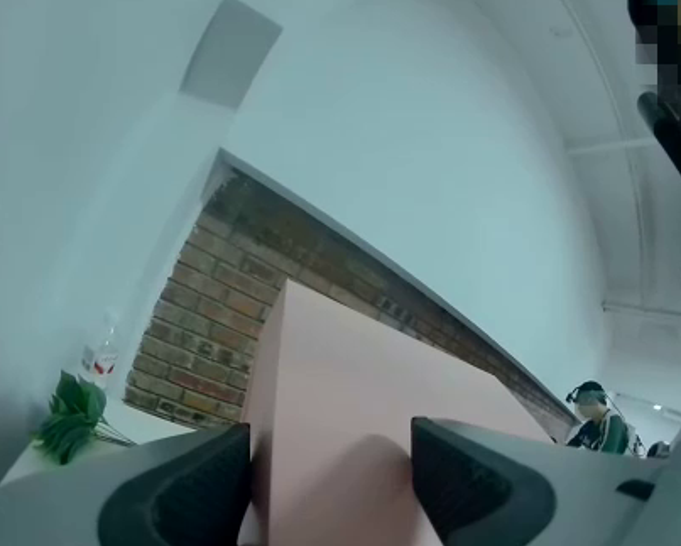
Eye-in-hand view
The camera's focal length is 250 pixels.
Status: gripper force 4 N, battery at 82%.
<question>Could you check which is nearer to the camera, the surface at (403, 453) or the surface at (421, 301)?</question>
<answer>surface at (403, 453)</answer>
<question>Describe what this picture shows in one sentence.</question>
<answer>A gripper with two dark fingers is at a pale pink box-like object, with a brick wall section, white walls, a plastic bottle, a green plant and a person in the background.</answer>
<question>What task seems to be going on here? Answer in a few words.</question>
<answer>Gripping a pale pink box</answer>
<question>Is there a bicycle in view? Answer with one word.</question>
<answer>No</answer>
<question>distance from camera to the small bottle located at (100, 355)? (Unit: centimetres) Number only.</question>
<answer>35.4</answer>
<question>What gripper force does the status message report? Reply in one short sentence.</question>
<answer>The reported gripper force is 4 N.</answer>
